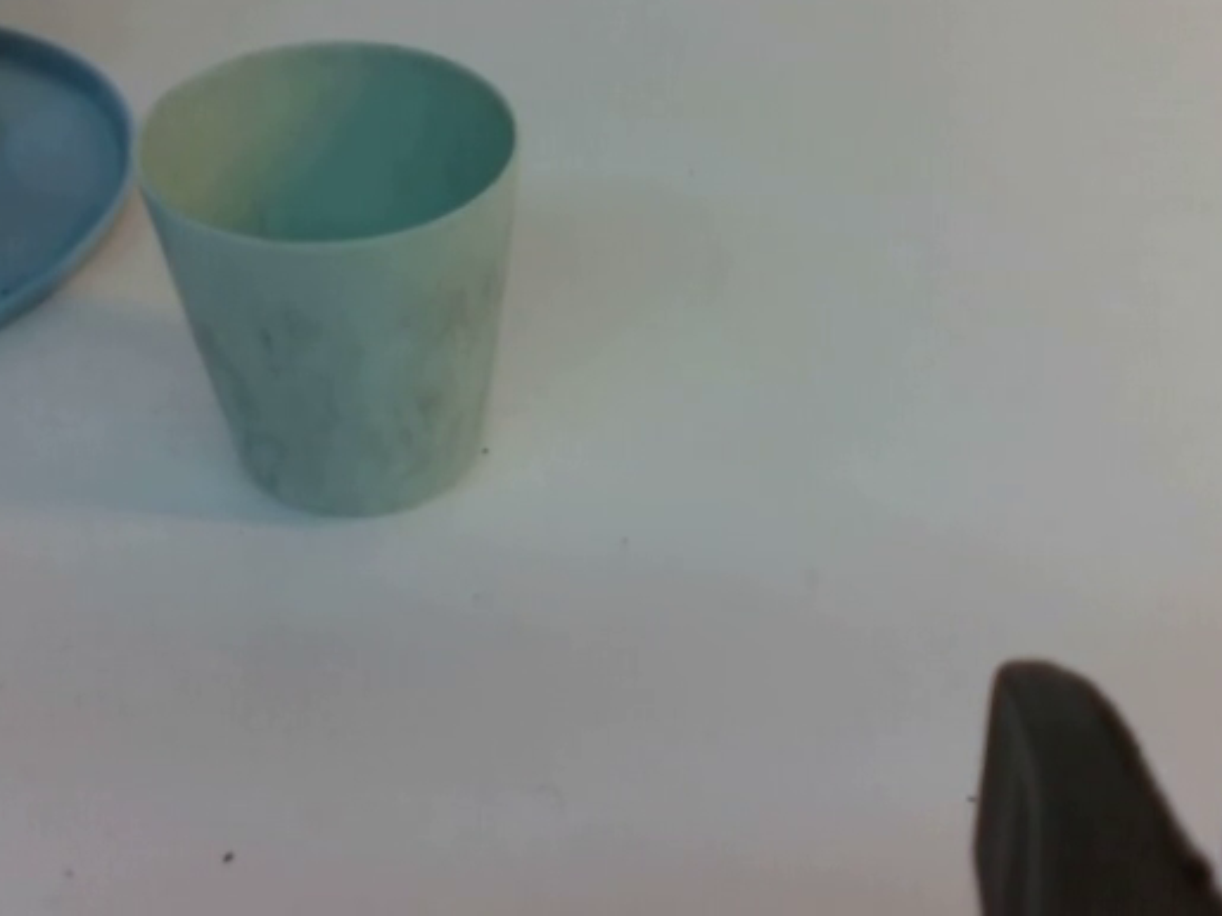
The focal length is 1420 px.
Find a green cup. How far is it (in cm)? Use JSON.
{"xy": [331, 181], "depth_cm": 33.6}
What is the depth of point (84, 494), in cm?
33.2
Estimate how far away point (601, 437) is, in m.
0.351
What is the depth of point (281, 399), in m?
0.298
